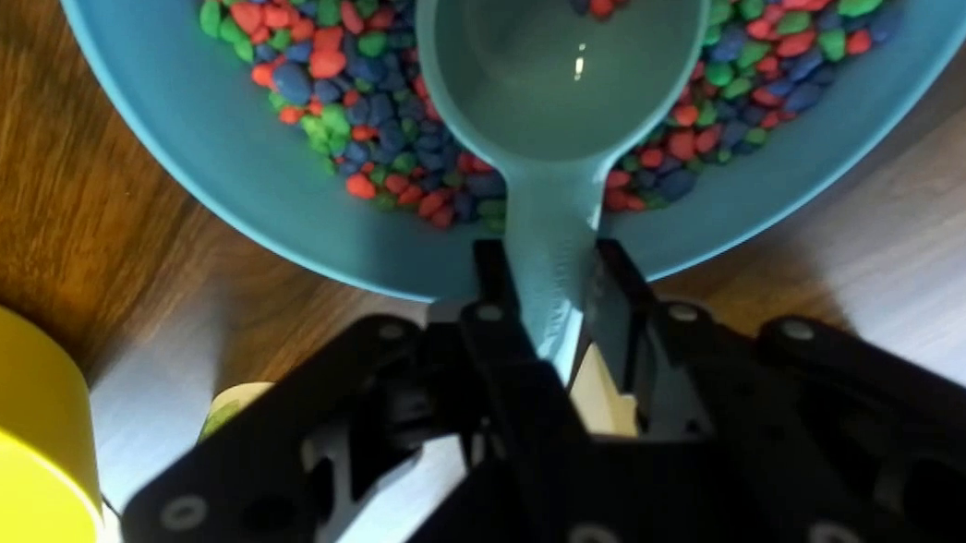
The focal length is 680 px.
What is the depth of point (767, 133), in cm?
17.2
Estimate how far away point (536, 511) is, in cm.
7.2
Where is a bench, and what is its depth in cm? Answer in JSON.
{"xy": [924, 276], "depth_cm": 27.6}
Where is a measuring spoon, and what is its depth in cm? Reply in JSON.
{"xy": [554, 110], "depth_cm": 16.2}
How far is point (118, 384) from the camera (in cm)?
32.1
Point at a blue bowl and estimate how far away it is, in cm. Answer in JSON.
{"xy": [140, 26], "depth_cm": 14.2}
